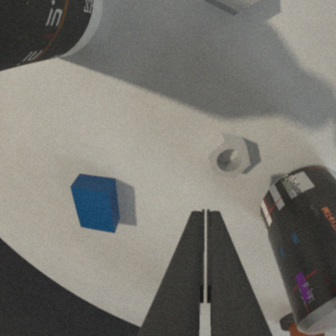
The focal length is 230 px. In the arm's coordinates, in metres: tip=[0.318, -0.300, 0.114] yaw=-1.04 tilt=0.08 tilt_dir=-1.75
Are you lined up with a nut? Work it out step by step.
Nut: at (233, 164)
Spot straight below the gripper: (199, 149)
Offset right in the picture: about 0.024 m
Offset up in the picture: about -0.009 m
Picture right, in the arm's axes = (cos(yaw), sin(yaw)) = (cos(-1.04), sin(-1.04)) = (0.506, -0.862)
Picture up, in the arm's axes = (-sin(yaw), cos(yaw)) = (0.862, 0.506)
Move = offset right * picture right + offset up * picture up = 0.024 * (0.506, -0.862) + (-0.009) * (0.862, 0.506) = (0.004, -0.025) m
Goal = tip + move = (0.318, -0.300) + (0.004, -0.025) = (0.322, -0.325) m
Distance to move = sqrt(0.004^2 + (-0.025)^2) = 0.025 m
Lined up (within 0.02 m)? 0.025 >= 0.02, so no
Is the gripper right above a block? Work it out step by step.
Block: at (96, 202)
Spot straight below the gripper: (199, 149)
Offset right in the picture: about -0.078 m
Offset up in the picture: about -0.033 m
Picture right, in the arm's axes = (cos(yaw), sin(yaw)) = (cos(-1.04), sin(-1.04)) = (0.506, -0.862)
Picture up, in the arm's axes = (-sin(yaw), cos(yaw)) = (0.862, 0.506)
Move = offset right * picture right + offset up * picture up = -0.078 * (0.506, -0.862) + (-0.033) * (0.862, 0.506) = (-0.068, 0.051) m
Goal = tip + move = (0.318, -0.300) + (-0.068, 0.051) = (0.250, -0.249) m
Distance to move = sqrt((-0.068)^2 + 0.051^2) = 0.085 m
Lined up (within 0.02 m)? 0.085 >= 0.02, so no
